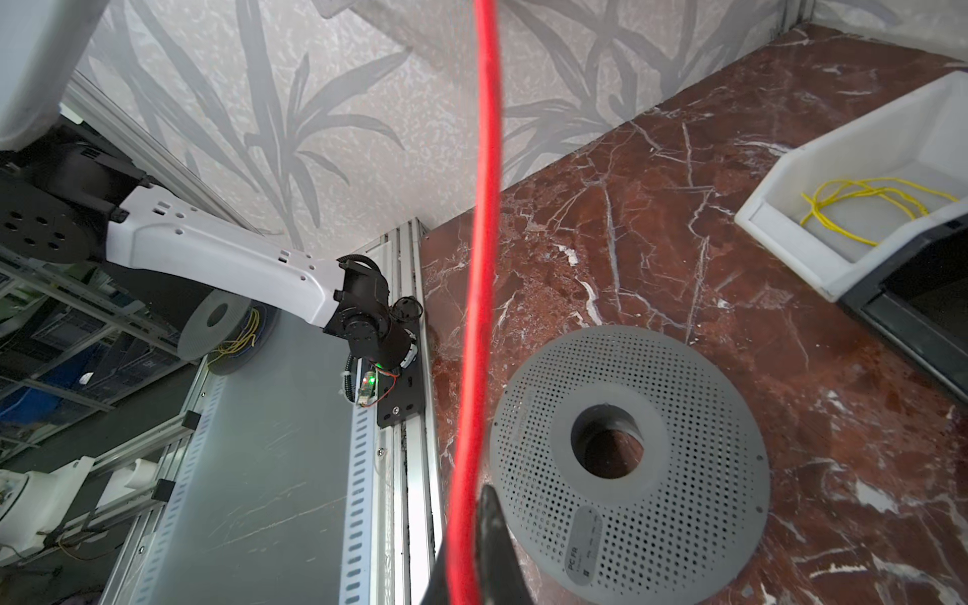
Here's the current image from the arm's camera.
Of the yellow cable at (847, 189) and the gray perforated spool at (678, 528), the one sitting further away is the yellow cable.
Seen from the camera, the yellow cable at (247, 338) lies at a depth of 71.1 centimetres.
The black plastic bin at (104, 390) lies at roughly 261.3 centimetres from the camera.
